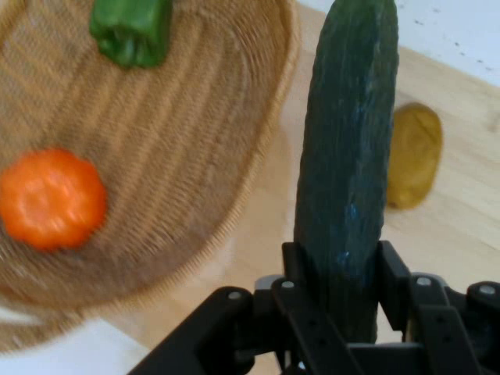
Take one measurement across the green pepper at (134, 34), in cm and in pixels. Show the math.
Actual size ≈ 6.9 cm
Endpoints: (91, 34), (169, 34)
Size in the image = 169 − 91 = 78 px
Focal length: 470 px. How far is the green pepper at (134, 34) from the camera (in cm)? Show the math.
Distance = focal length × actual size / size in the image = 470 × 6.9 / 78 = 41.6 cm
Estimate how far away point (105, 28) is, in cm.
40.3
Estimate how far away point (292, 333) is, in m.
0.110
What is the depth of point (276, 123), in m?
0.361
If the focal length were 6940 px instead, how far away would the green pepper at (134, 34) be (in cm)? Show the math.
Distance = focal length × actual size / size in the image = 6940 × 6.9 / 78 = 613.9 cm
